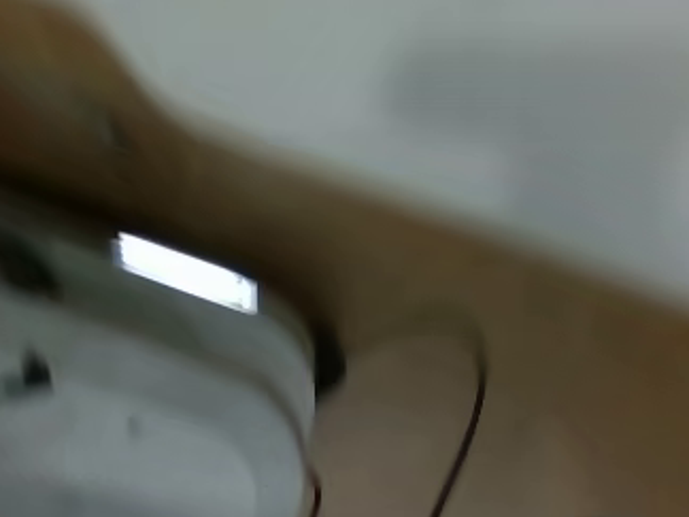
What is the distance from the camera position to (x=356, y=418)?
54.58 inches

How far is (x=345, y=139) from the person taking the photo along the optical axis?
40.4 centimetres

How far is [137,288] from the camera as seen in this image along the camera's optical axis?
0.895m

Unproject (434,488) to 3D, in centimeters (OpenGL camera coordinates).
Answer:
(9.6, -24.5, -139.1)

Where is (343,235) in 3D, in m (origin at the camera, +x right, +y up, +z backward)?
(-0.001, 0.025, -1.352)

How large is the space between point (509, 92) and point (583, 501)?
3.415 feet

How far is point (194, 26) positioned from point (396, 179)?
0.079m

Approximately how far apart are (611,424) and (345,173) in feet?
3.292

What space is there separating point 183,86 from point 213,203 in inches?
38.14

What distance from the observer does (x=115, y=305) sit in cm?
88.6

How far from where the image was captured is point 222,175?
1359 mm

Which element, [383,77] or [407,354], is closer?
[383,77]

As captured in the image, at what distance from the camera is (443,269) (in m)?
1.345

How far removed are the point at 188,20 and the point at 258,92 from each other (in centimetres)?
3.1

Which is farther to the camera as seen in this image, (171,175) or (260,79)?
(171,175)

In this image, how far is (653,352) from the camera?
1.336 meters

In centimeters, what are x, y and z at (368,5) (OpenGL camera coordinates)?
(0.7, 7.7, -39.5)

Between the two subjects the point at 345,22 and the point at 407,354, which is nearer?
the point at 345,22

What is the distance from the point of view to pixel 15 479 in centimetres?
80.4

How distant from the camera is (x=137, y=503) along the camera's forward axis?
2.647ft

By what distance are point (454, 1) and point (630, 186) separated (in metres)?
0.078
